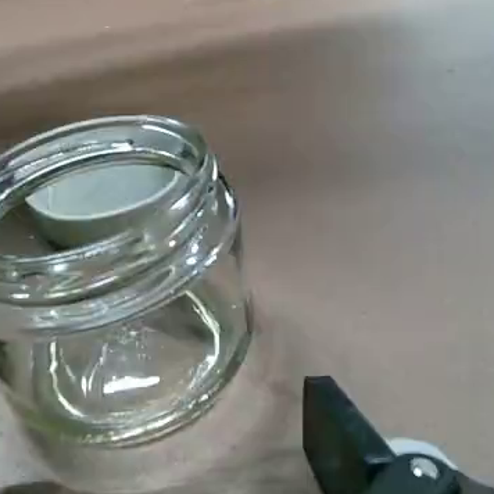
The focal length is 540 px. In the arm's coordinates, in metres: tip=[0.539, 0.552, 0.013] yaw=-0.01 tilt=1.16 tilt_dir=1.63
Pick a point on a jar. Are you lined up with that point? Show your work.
Jar: pixel (132, 357)
Going straight down, the gripper lands at: (152, 377)
Offset right in the picture ≈ -0.007 m
Offset up in the picture ≈ 0.008 m
Picture right, in the arm's axes = (cos(yaw), sin(yaw)) = (cos(-0.01), sin(-0.01)) = (1.000, -0.010)
Picture up, in the arm's axes = (-sin(yaw), cos(yaw)) = (0.010, 1.000)
Move = offset right × picture right + offset up × picture up = -0.007 × (1.000, -0.010) + 0.008 × (0.010, 1.000) = (-0.007, 0.008) m
Target = tip + move = (0.539, 0.552) + (-0.007, 0.008) = (0.532, 0.560) m
Length of the move = √((-0.007)² + 0.008²) = 0.011 m
Lined up (within 0.02 m)? 0.011 < 0.02, so yes
